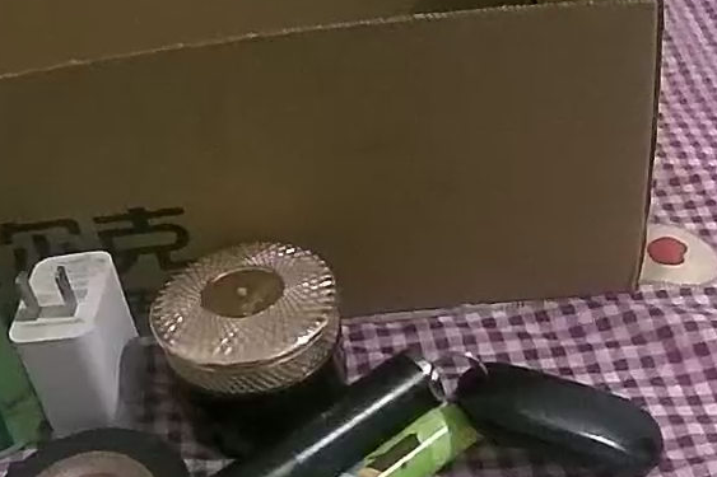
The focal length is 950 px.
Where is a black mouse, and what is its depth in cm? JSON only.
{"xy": [566, 420], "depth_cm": 26.2}
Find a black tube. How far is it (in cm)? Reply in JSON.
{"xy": [334, 440], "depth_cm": 26.6}
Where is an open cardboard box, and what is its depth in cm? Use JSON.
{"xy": [273, 111], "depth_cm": 28.6}
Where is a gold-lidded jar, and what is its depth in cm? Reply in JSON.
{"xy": [251, 332], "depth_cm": 27.5}
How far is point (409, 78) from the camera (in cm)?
27.6
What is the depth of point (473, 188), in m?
0.30
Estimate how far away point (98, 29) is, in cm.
49.4
